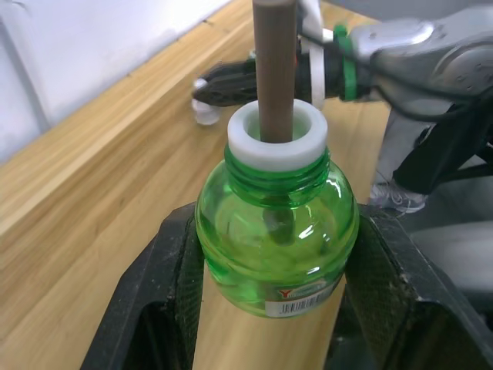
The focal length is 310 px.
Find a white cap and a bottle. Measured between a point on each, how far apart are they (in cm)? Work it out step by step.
White cap: at (291, 156), depth ≈ 5.9 cm
Bottle: at (278, 219), depth ≈ 6.7 cm
Difference in the image plane ≈ 1.3 cm
Depth difference = 6.7 - 5.9 = 0.8 cm
Distance = √(difference in the image plane² + depth difference²) = √(1.3² + 0.8²) = 1.5 cm
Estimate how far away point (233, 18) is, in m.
0.521
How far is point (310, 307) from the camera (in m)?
0.080
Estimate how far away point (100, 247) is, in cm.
24.2
